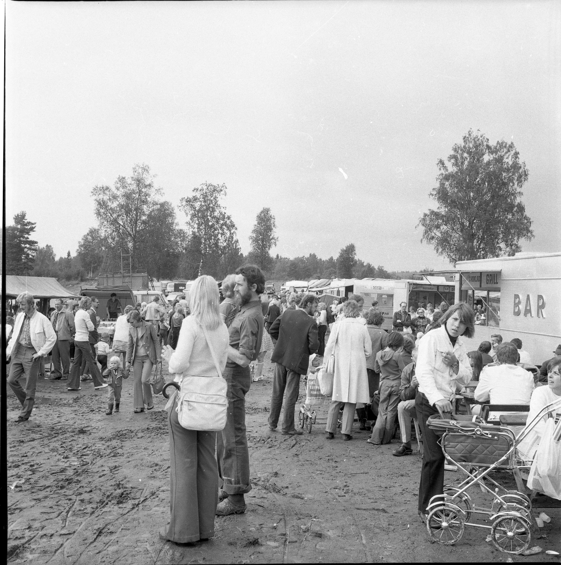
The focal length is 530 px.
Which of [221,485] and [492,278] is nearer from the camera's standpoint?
[221,485]

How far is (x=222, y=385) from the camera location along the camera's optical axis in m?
3.79

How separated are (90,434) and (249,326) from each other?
4192mm

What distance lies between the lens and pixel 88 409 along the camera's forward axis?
9.28m

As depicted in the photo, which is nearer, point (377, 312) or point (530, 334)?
point (377, 312)

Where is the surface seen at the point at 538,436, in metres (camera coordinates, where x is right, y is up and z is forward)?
(2.12, -1.26, 4.39)

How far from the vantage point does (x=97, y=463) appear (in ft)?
19.6

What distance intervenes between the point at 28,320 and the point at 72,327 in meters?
4.74

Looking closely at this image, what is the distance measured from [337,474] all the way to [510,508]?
6.83ft

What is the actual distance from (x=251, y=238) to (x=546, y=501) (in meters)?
36.7

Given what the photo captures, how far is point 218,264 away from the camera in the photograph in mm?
38031

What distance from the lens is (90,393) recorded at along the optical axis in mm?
10922

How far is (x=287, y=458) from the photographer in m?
6.29

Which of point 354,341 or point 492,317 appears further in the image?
point 492,317

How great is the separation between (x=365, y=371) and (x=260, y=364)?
18.9ft

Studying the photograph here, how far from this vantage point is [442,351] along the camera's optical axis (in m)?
4.25

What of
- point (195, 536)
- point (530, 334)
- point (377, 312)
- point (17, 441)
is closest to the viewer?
point (195, 536)

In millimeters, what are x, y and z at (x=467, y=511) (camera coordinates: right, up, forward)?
(1384, -1696, 3963)

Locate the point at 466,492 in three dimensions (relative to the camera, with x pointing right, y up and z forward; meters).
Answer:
(1.82, -2.04, 5.22)

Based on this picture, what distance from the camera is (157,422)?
8141mm

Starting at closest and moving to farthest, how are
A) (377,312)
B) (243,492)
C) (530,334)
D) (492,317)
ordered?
(243,492), (377,312), (530,334), (492,317)

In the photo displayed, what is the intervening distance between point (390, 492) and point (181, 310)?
9.32 metres

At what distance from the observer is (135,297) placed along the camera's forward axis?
2686 cm
